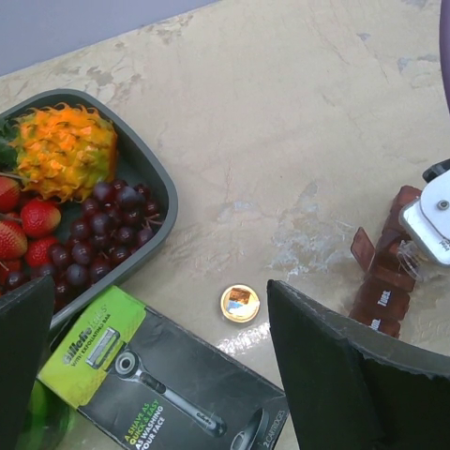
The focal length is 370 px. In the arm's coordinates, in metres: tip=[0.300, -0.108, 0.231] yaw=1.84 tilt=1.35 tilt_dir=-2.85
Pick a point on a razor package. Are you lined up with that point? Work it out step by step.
Razor package: pixel (151, 384)
Where the gripper would land if lowered straight down: (193, 358)
Gap right in the picture ≈ -0.033 m
Gap up in the picture ≈ -0.019 m
Picture right, in the arm's axes = (cos(yaw), sin(yaw)) = (cos(1.84), sin(1.84)) = (-0.266, 0.964)
Picture up, in the arm's axes = (-sin(yaw), cos(yaw)) = (-0.964, -0.266)
Move = gap right · picture right + gap up · picture up = -0.033 · (-0.266, 0.964) + (-0.019) · (-0.964, -0.266) = (0.027, -0.027) m
New position = tip + move = (0.300, -0.108) + (0.027, -0.027) = (0.327, -0.135) m
Distance to move = √(0.027² + (-0.027)²) = 0.038 m
Lined up (within 0.02 m)? 0.038 ≥ 0.02, so no
